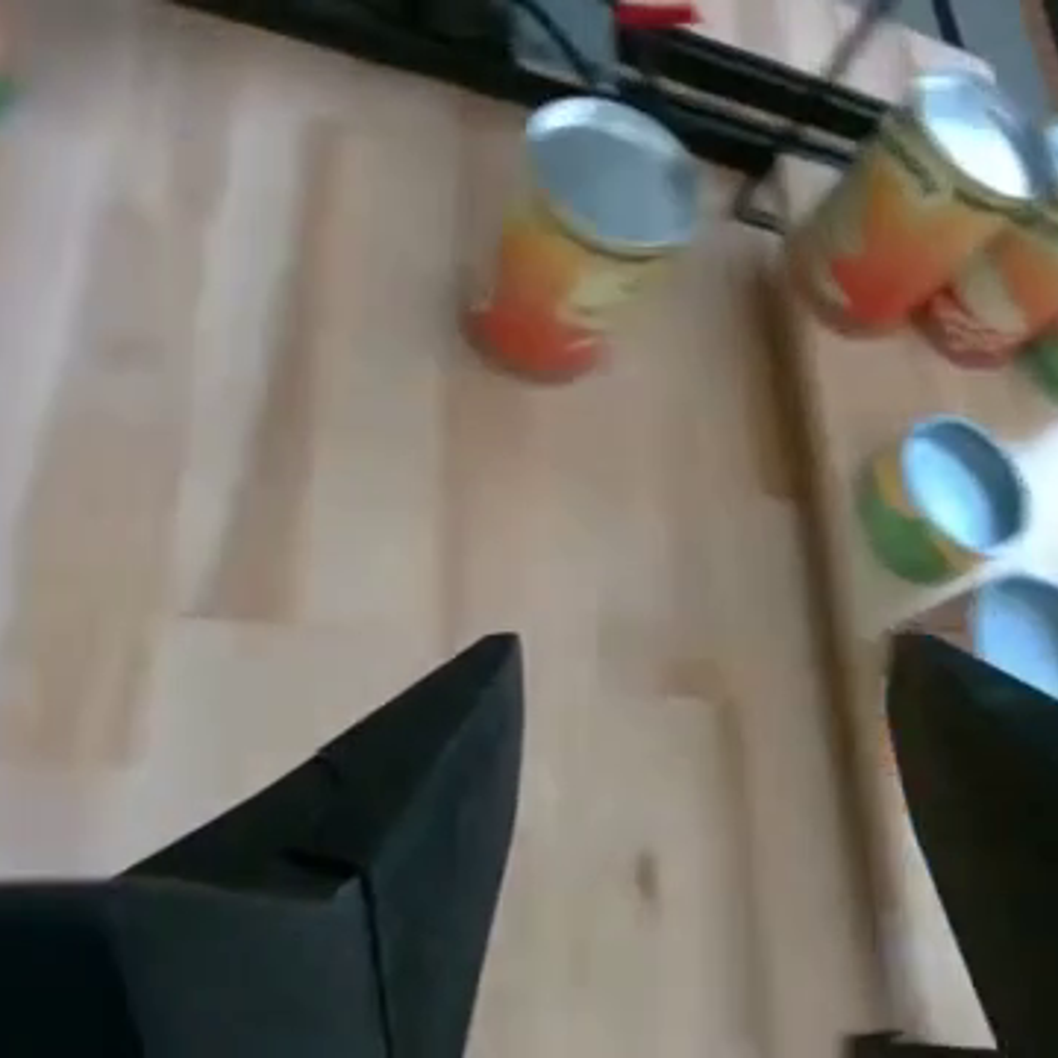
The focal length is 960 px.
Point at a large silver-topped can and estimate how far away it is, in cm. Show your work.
Position in the image: (933, 189)
Edges: (859, 153), (963, 256)
Size in pixels = √((963 - 859)² + (256 - 153)²) = 146 px
True size ≈ 6.0 cm
Depth = focal length × true size / size in pixels = 960 × 6.0 / 146 = 39.5 cm
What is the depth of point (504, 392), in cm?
40.6
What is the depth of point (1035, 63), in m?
2.472
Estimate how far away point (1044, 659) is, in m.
0.335
